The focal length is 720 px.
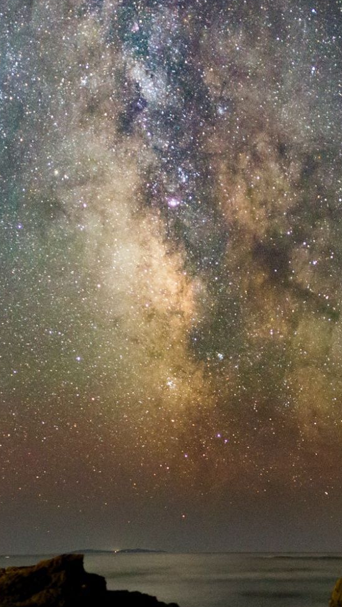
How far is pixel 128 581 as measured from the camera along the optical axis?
158ft

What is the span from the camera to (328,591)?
35282 mm

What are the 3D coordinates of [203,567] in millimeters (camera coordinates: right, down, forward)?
(3575, 28138, 75370)

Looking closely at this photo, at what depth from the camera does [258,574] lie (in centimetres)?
5805

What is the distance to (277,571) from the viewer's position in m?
64.1

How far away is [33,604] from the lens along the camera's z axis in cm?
1882

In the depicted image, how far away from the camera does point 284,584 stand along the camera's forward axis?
42490 mm

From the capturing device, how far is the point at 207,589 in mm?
38407

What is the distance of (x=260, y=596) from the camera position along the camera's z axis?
33293mm

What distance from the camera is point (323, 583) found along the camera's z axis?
42.5m
